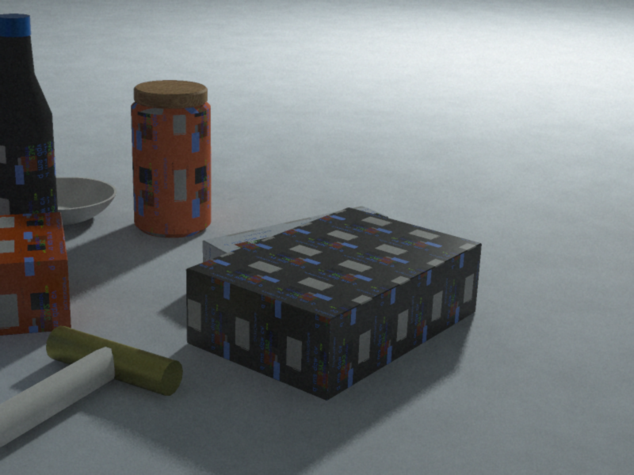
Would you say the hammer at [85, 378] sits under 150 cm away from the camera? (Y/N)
Y.
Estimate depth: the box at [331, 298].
76.5 cm.
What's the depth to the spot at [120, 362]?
75.6 cm.
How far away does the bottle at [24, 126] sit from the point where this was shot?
94.9 cm.
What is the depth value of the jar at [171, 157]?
103.3 cm.
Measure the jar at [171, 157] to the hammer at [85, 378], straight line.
35.1 cm.
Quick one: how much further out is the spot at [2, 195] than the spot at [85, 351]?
20.2 cm.
